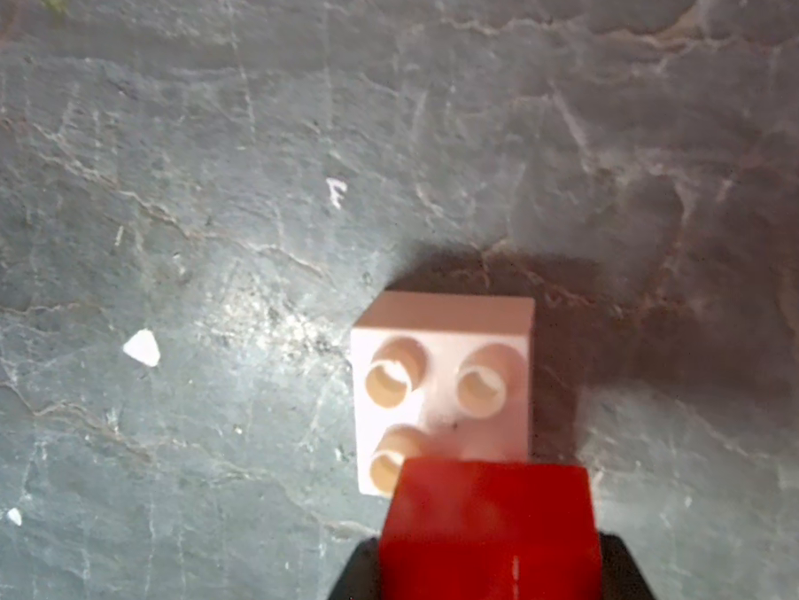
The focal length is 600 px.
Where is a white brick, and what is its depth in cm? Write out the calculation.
Position in the image: (445, 383)
Edges: (354, 392), (529, 397)
Apparent size = √((529 − 354)² + (397 − 392)²) = 175 px
Real size ≈ 3.1 cm
Distance from the camera = focal length × real size / apparent size = 600 × 3.1 / 175 = 10.6 cm
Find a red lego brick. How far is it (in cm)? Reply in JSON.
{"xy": [487, 520], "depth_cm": 8.9}
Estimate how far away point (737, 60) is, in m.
0.104
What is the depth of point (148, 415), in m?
0.140
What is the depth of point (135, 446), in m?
0.143
